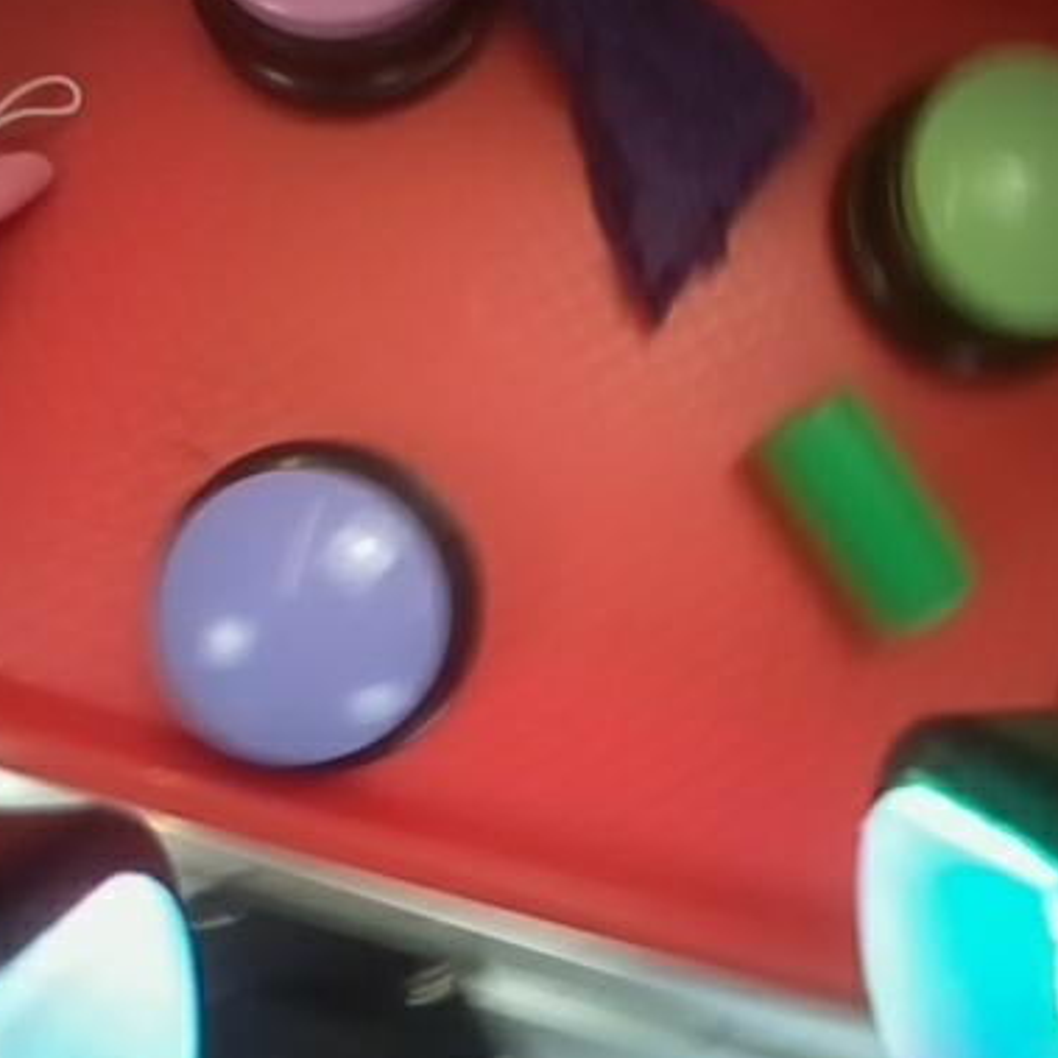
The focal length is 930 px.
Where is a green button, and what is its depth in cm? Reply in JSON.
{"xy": [1034, 168], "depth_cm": 24.2}
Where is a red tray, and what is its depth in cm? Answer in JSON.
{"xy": [238, 274], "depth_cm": 27.5}
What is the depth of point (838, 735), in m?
0.28
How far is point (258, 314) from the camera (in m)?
0.28
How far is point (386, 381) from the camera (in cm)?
27.6
